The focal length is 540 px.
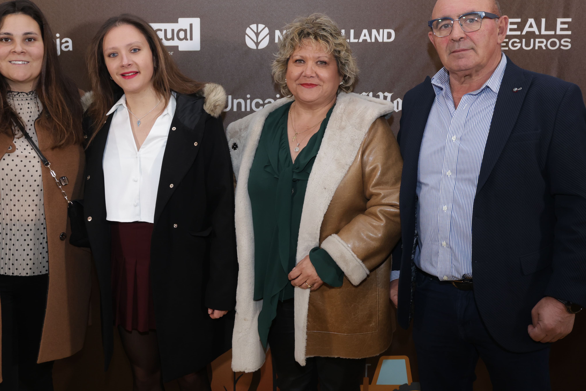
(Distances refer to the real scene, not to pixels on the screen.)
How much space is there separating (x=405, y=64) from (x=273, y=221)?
116cm

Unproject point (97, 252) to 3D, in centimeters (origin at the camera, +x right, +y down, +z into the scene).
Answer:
(-76, 22, 203)

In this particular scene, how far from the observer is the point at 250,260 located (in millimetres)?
2136

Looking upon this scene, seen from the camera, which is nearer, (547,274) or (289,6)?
(547,274)

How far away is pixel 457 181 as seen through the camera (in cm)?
191

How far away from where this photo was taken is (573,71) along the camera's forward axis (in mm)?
2703

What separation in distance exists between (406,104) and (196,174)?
0.88 m

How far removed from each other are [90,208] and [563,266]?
1.68m

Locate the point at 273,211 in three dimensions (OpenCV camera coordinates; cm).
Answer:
(-8, 6, 210)

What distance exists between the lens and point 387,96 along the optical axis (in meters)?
2.73

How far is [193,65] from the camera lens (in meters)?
2.66

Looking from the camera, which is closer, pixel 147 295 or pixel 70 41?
pixel 147 295

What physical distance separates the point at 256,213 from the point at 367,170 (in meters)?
0.47

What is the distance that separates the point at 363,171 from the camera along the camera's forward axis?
6.71ft

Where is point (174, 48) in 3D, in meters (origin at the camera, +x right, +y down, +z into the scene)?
(-0.59, -0.73, 2.62)

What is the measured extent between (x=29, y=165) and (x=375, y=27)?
171cm

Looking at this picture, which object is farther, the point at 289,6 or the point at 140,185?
the point at 289,6

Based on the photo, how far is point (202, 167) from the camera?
2.08 meters

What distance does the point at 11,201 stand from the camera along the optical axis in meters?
1.99

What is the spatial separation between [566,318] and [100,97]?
1.93 m

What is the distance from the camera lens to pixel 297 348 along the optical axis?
2.09 m
